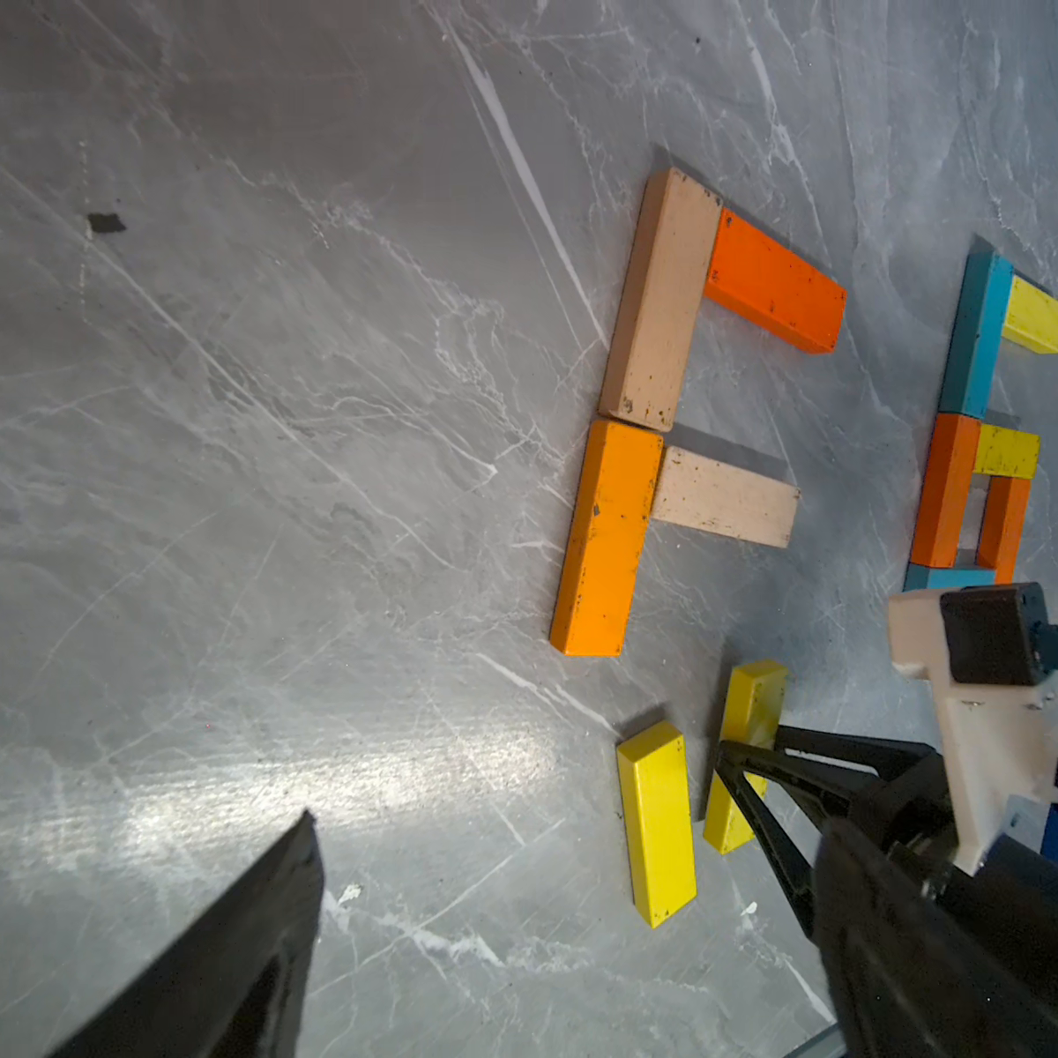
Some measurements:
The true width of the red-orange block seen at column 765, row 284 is 4 cm.
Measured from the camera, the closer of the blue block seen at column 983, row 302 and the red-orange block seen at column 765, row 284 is the red-orange block.
